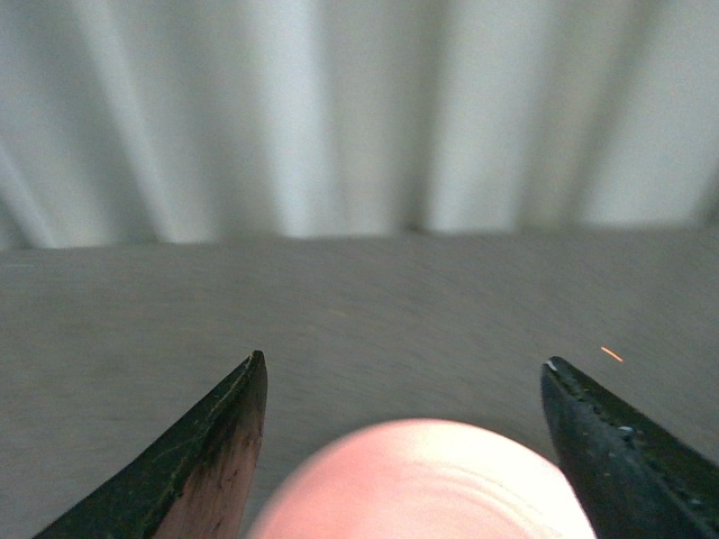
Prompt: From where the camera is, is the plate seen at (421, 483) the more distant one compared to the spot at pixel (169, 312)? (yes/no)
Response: no

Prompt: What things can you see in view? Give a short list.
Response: Gripper fingers, round pink object, dark grey surface, pale curtain, small orange mark

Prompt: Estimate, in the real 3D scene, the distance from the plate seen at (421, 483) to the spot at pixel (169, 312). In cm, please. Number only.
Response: 31.9

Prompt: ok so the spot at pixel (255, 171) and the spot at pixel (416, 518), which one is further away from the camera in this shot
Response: spot at pixel (255, 171)

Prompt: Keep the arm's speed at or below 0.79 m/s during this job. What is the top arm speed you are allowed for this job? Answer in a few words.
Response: 0.79 m/s

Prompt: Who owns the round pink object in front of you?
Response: Can't tell from the photo

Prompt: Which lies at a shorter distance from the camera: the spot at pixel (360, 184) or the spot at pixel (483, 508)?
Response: spot at pixel (483, 508)

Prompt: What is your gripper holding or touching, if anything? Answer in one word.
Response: Nothing

